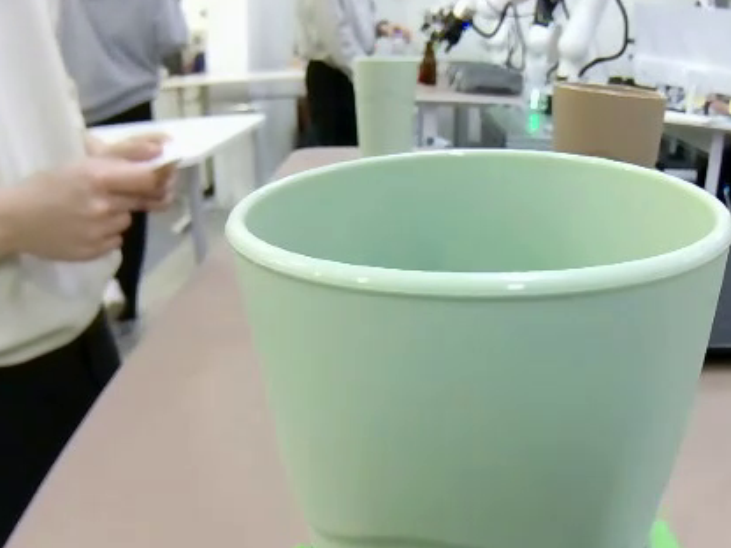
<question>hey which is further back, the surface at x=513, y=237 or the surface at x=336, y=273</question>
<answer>The surface at x=513, y=237</answer>
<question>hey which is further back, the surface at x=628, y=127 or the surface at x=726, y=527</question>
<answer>The surface at x=628, y=127</answer>
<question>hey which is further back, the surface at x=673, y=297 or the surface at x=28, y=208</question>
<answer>The surface at x=28, y=208</answer>
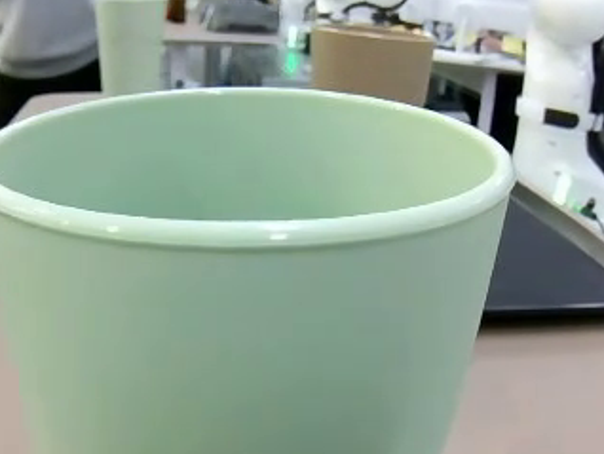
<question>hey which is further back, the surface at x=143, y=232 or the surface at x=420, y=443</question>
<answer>The surface at x=420, y=443</answer>
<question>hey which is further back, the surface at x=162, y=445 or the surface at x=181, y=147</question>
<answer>The surface at x=181, y=147</answer>
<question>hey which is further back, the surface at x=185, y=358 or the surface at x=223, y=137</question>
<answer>The surface at x=223, y=137</answer>
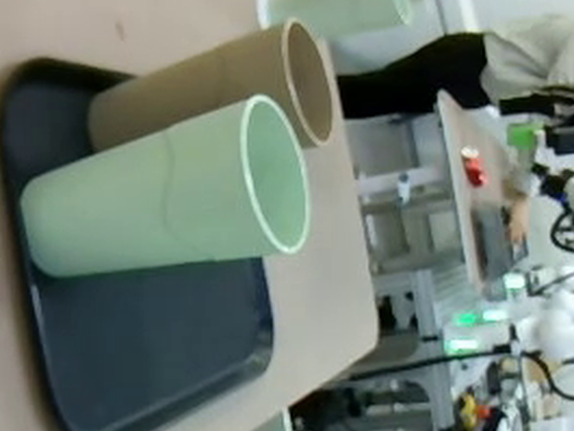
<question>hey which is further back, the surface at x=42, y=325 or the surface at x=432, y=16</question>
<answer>The surface at x=432, y=16</answer>
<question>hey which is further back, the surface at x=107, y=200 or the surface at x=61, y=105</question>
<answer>The surface at x=61, y=105</answer>
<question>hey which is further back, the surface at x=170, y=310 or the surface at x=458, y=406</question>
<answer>The surface at x=458, y=406</answer>
